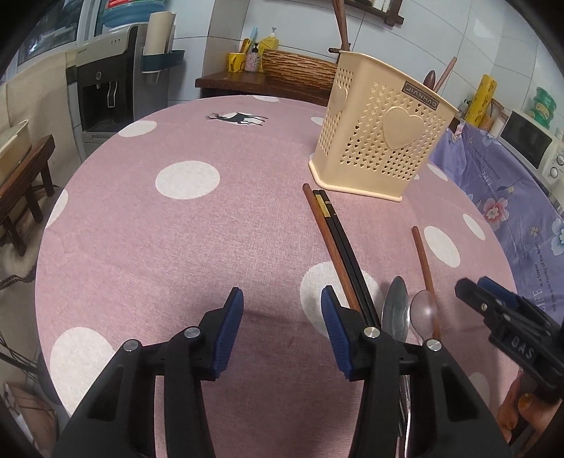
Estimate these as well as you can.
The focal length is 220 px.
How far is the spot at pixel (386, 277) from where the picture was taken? 0.173 metres
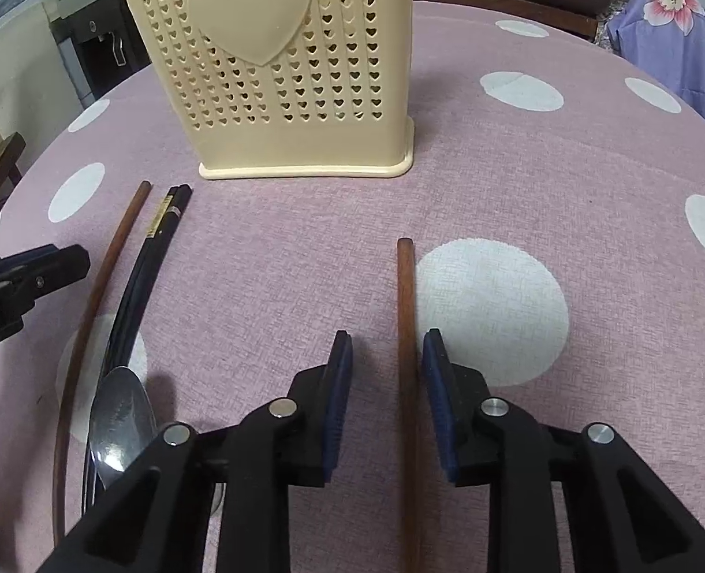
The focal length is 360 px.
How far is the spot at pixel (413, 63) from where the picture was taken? 0.262 metres
